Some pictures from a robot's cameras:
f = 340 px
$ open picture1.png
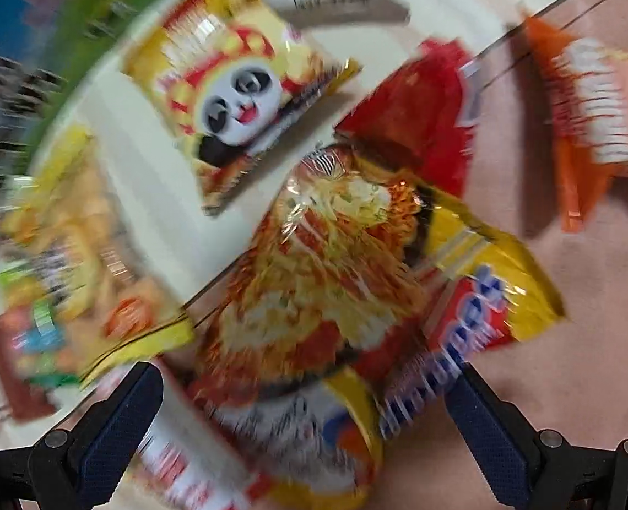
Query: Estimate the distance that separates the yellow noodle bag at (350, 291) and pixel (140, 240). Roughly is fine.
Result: 12 centimeters
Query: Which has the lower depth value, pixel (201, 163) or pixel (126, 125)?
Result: pixel (201, 163)
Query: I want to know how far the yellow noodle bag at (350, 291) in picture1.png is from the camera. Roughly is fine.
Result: 13 centimeters
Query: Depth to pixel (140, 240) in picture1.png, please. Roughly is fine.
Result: 17 centimeters
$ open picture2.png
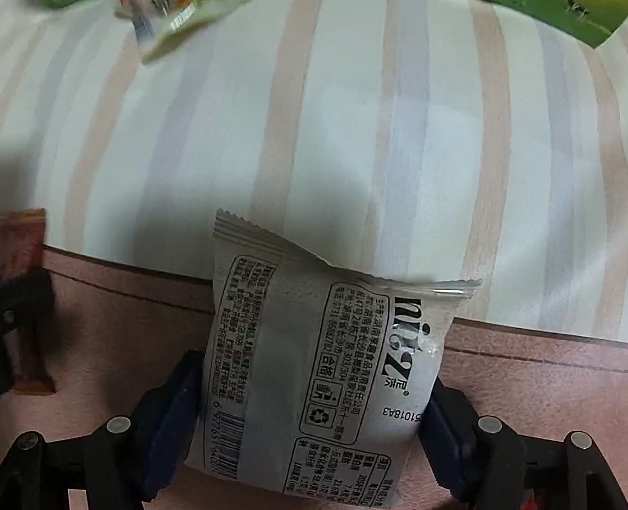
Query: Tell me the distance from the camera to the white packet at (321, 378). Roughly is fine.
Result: 9 centimeters
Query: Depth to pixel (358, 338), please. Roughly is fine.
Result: 9 centimeters
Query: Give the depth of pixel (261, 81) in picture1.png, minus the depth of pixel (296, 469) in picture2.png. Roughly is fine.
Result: 4 centimeters
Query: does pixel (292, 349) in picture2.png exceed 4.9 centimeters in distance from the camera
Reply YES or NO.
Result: YES
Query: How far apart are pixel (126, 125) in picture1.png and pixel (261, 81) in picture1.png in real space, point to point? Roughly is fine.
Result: 10 centimeters
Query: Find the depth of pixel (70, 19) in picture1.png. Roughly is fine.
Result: 12 centimeters
